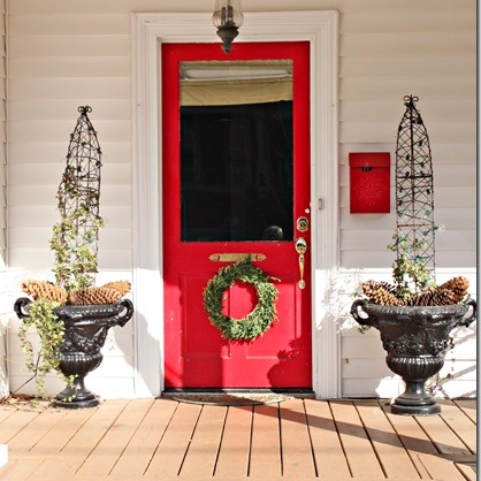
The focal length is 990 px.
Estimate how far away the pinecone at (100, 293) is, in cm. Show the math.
Edges: (69, 300), (130, 289)
Actual size ≈ 33.0 cm
Size in the image = √((130 - 69)² + (300 - 289)²) = 62 px
Depth = focal length × actual size / size in the image = 990 × 33.0 / 62 = 526.9 cm
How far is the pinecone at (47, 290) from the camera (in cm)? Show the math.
Edges: (21, 287), (67, 295)
Actual size ≈ 24.4 cm
Size in the image = √((67 - 21)² + (295 - 287)²) = 47 px
Depth = focal length × actual size / size in the image = 990 × 24.4 / 47 = 514.0 cm
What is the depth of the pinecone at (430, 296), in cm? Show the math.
Edges: (406, 303), (448, 297)
Actual size ≈ 22.0 cm
Size in the image = √((448 - 406)² + (303 - 297)²) = 42 px
Depth = focal length × actual size / size in the image = 990 × 22.0 / 42 = 518.6 cm
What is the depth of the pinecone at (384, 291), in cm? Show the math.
Edges: (362, 294), (401, 299)
Actual size ≈ 20.1 cm
Size in the image = √((401 - 362)² + (299 - 294)²) = 39 px
Depth = focal length × actual size / size in the image = 990 × 20.1 / 39 = 510.2 cm
